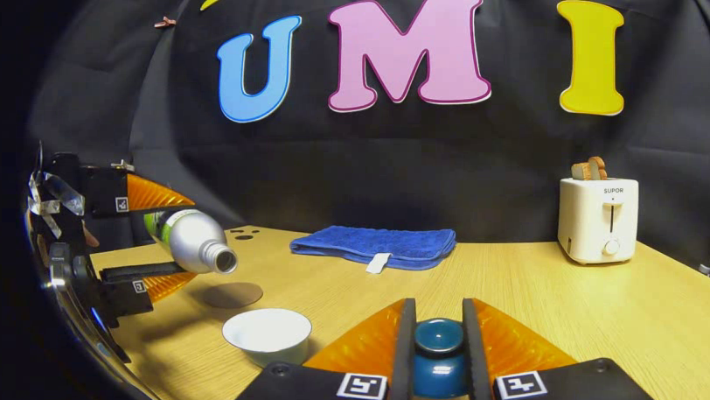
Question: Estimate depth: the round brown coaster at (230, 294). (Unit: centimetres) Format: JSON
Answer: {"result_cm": 43}

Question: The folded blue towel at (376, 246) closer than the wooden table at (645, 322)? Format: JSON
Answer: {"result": false}

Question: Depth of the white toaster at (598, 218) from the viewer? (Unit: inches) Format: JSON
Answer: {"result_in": 12}

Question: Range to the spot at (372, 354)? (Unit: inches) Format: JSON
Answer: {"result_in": 4}

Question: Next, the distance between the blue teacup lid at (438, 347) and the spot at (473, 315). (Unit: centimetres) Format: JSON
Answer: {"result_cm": 3}

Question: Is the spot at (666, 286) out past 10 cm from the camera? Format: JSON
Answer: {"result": true}

